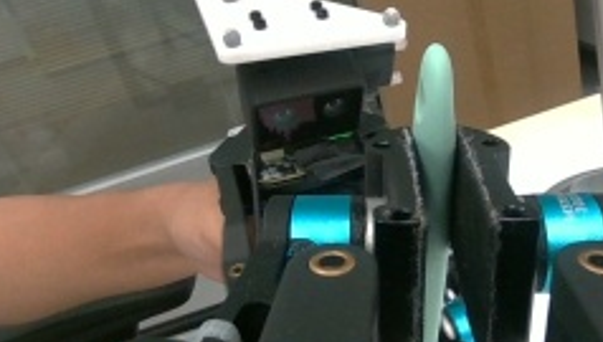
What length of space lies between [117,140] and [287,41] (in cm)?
259.8

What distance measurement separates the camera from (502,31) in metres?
1.796

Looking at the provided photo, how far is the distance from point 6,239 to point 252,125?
0.268 m

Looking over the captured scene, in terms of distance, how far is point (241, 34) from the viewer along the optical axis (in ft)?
0.603

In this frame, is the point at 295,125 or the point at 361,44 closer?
the point at 361,44

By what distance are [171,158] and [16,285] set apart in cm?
235.9

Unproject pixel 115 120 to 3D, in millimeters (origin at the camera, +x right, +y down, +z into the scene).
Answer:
(-827, -231, 2606)

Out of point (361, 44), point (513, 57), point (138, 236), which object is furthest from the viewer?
point (513, 57)

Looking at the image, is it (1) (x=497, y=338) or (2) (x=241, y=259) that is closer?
(1) (x=497, y=338)

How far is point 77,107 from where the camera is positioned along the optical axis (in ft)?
8.383

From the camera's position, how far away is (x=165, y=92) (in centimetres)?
260.4

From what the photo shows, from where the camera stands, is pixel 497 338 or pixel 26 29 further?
pixel 26 29

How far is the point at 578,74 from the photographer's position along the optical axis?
6.187ft

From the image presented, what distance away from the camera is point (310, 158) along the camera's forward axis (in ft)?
0.709

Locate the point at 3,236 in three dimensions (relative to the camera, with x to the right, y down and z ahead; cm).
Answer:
(-19.6, 4.4, 39.7)

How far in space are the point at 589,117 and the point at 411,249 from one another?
59.5 centimetres

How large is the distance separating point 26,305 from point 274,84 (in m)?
0.302

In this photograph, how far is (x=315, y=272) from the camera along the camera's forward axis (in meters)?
0.067

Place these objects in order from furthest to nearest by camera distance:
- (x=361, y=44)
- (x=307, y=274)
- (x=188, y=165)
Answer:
1. (x=188, y=165)
2. (x=361, y=44)
3. (x=307, y=274)

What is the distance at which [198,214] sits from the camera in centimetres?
33.4

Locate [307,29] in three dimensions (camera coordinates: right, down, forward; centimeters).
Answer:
(0.3, -4.8, 18.7)

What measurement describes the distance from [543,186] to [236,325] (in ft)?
1.590

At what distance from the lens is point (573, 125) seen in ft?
1.908
